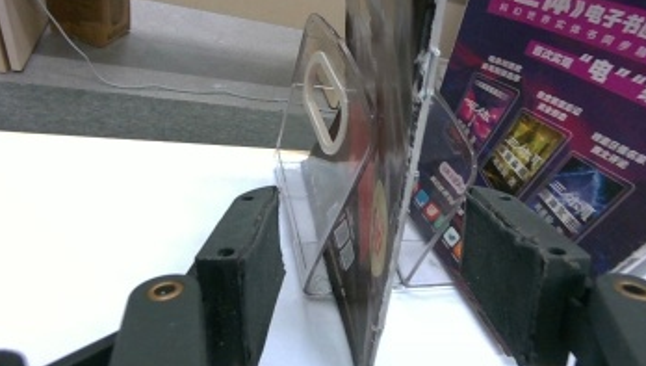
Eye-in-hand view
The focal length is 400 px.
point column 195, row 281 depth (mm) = 70
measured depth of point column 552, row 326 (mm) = 72
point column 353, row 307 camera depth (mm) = 257
